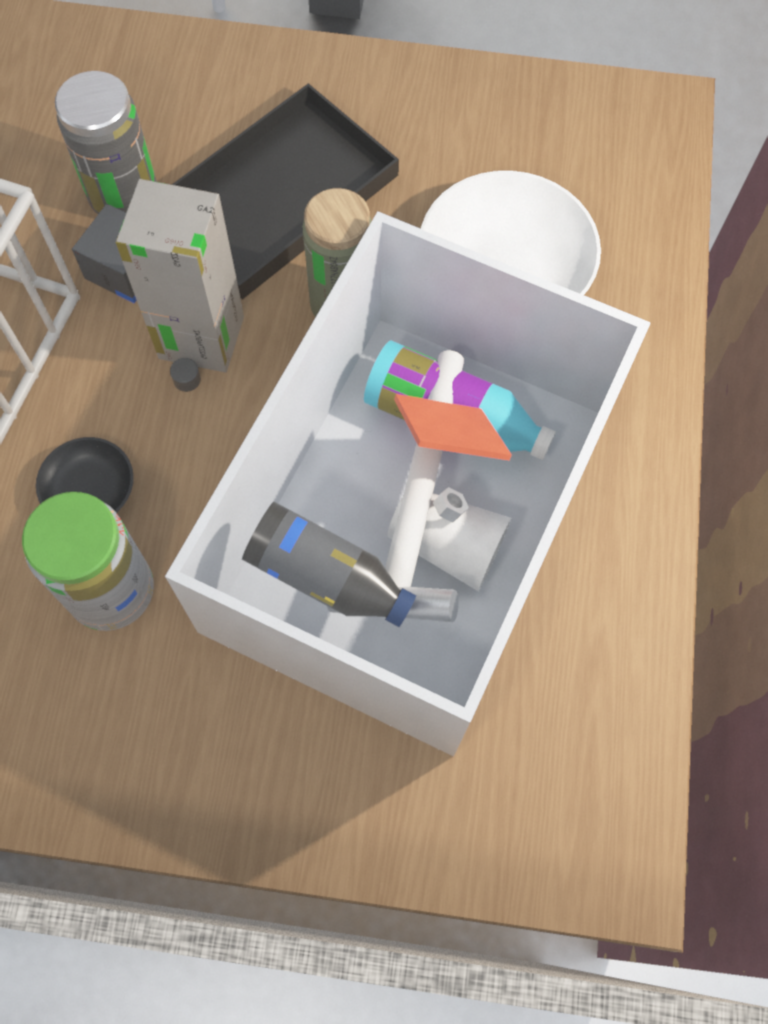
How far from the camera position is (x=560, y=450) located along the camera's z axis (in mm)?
1068

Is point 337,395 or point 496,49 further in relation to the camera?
point 496,49

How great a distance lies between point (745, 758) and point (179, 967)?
0.995m

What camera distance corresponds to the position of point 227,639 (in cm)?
96.2

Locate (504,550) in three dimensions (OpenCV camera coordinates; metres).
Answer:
(0.115, 0.037, 1.030)

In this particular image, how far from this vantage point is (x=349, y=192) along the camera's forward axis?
0.995 metres

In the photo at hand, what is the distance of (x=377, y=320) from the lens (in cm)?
110.7

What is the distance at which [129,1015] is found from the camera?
1.640 metres

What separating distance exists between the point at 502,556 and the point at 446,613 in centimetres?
15.8

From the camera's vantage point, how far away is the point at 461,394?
1.015 metres

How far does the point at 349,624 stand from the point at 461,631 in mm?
104

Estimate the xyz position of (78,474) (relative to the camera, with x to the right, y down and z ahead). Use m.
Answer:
(-0.297, -0.036, 1.052)

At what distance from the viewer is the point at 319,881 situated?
3.029 feet

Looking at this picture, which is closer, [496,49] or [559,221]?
[559,221]

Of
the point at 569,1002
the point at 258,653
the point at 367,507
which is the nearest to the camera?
the point at 569,1002

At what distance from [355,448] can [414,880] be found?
0.407 m

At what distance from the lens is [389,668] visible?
0.987 meters
